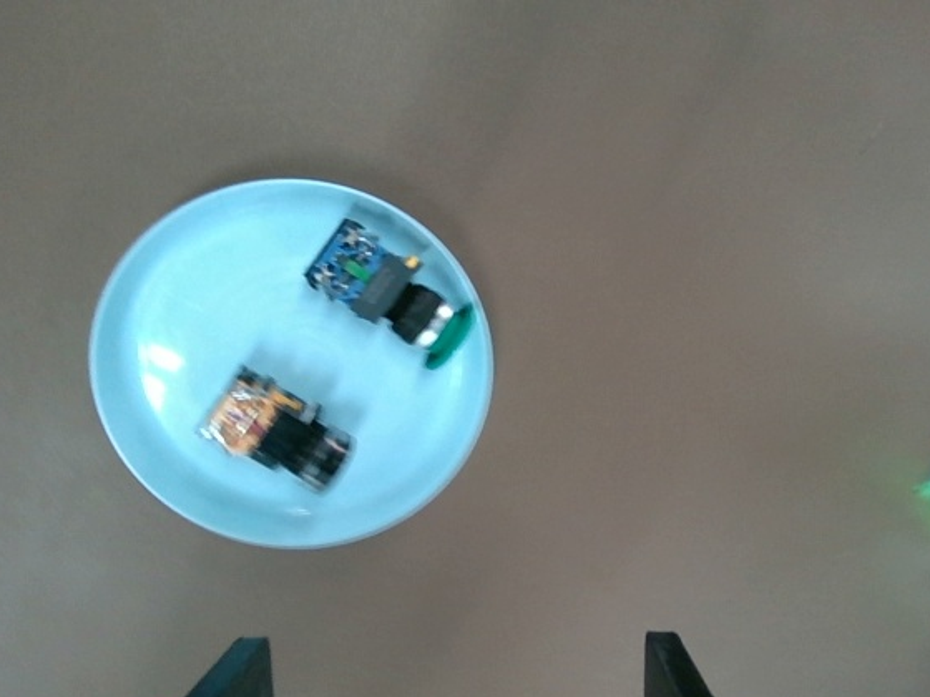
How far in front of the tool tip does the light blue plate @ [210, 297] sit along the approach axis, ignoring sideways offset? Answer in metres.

0.147 m

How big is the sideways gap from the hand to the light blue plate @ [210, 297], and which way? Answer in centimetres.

Left: 12.8 cm

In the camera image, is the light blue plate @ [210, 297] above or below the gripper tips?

Above

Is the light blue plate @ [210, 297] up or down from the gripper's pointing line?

Up

